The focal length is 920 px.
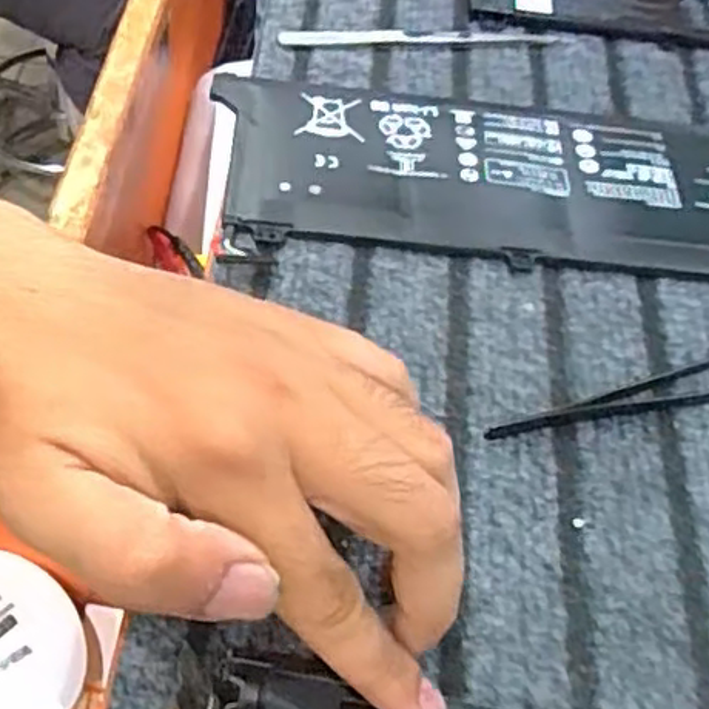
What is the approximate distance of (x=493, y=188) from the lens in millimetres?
376

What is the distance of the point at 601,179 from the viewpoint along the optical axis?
0.39 meters

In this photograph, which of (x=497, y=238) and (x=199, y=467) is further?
(x=497, y=238)

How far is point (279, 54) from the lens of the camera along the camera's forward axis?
1.380 feet

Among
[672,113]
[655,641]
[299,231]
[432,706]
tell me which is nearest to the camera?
[432,706]

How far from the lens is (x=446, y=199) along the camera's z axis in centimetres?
36.9

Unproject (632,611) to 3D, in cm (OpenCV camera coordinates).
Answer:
(8.0, 7.5, 28.0)

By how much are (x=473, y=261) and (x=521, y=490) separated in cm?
9.8

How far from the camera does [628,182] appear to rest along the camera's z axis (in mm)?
391

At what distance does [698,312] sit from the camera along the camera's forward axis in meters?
0.36

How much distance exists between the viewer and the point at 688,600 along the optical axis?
0.937 feet

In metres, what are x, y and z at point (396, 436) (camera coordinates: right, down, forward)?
(0.010, 0.020, 0.226)

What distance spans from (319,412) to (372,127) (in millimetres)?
201

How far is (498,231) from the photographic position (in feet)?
1.19

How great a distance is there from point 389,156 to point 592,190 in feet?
0.27

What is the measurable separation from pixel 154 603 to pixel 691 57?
0.39 m

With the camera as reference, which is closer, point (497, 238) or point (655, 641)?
point (655, 641)

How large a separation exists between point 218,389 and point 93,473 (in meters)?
0.04

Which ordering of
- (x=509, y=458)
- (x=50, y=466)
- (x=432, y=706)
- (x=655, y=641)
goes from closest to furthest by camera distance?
(x=50, y=466) → (x=432, y=706) → (x=655, y=641) → (x=509, y=458)

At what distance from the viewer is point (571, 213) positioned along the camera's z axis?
0.38m

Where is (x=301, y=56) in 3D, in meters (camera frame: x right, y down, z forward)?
(-0.025, -0.136, 0.422)

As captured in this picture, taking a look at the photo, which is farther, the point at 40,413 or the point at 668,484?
the point at 668,484

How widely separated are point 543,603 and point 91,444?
0.15 meters
